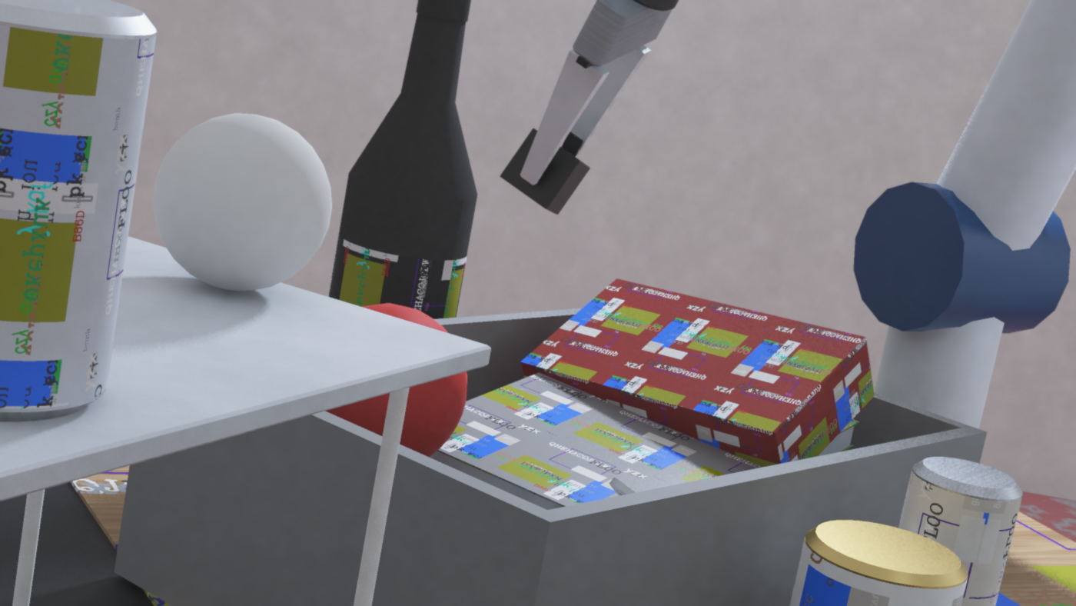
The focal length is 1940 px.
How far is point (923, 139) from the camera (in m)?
3.814
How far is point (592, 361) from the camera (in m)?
1.081
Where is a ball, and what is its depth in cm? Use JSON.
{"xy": [242, 202], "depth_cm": 67.8}
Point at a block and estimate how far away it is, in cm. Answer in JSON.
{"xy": [552, 178], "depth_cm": 159.2}
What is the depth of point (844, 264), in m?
3.865
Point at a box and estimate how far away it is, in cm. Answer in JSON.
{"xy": [712, 370], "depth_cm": 104.9}
